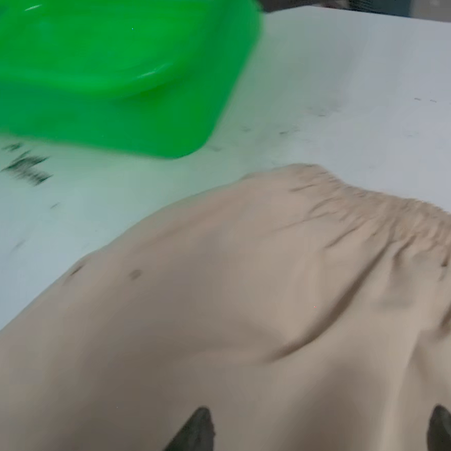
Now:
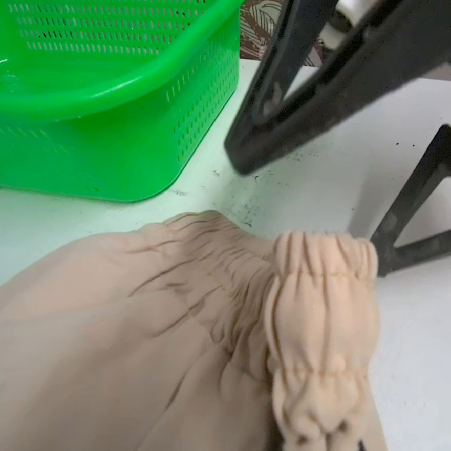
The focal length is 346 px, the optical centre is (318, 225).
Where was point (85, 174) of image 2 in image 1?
[135, 135]
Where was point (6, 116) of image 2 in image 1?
[73, 93]
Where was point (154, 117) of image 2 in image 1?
[193, 84]
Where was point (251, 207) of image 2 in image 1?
[281, 162]
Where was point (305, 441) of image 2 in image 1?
moved
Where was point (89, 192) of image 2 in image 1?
[137, 149]
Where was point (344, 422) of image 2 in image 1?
moved
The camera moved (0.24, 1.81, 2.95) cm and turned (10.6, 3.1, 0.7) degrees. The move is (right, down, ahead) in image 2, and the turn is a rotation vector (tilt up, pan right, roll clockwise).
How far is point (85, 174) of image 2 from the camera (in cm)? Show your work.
Match in image 1: (135, 135)
Lens distortion: small, but non-square pixels can throw off triangulation
Depth ≈ 22.7 cm
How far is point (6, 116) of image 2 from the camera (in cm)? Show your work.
Match in image 1: (73, 93)
Lens distortion: small, but non-square pixels can throw off triangulation
Depth ≈ 17.1 cm
